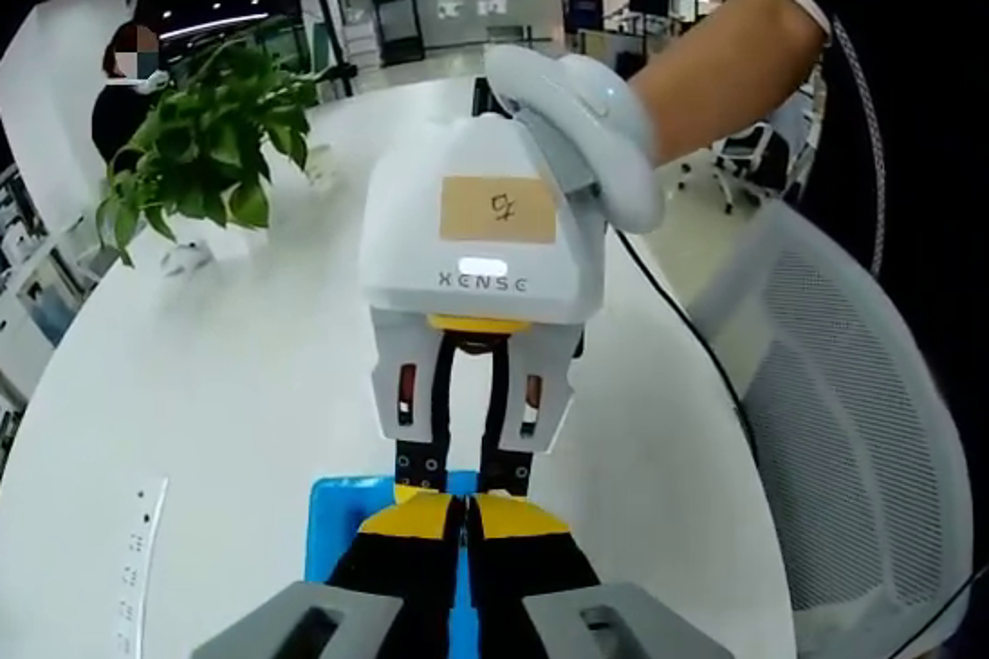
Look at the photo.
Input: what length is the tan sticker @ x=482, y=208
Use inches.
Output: 1.0
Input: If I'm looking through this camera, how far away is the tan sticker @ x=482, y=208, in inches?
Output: 3.3
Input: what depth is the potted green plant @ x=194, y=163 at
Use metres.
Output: 0.384
